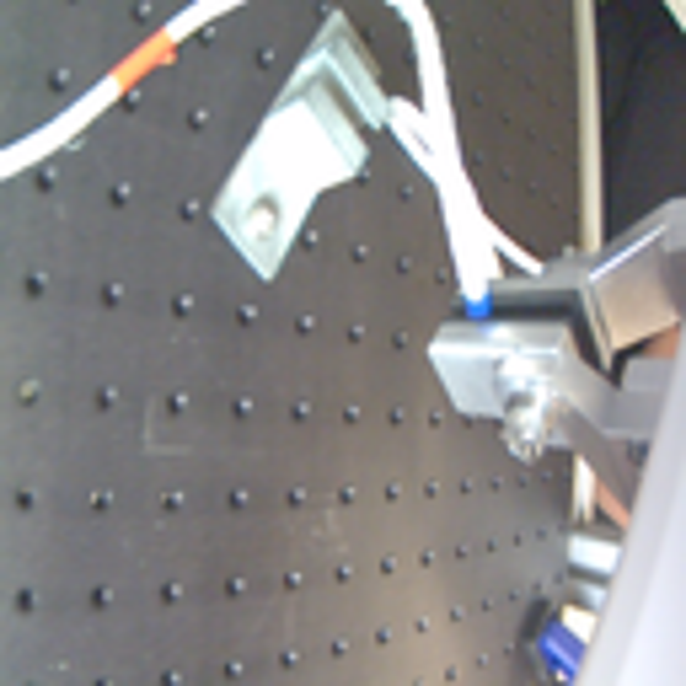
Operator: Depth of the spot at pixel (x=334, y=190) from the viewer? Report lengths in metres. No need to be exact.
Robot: Approximately 0.22 m.
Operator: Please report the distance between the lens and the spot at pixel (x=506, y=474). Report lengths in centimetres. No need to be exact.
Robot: 29 cm from the camera.
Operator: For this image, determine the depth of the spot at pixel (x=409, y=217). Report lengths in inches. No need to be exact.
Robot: Its depth is about 10 in.
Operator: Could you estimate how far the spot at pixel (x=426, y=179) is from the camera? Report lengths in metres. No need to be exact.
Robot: That's 0.25 m.
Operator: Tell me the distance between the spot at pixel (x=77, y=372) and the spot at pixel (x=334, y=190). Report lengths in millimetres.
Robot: That's roughly 111 mm.
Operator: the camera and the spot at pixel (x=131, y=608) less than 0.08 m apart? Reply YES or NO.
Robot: NO.
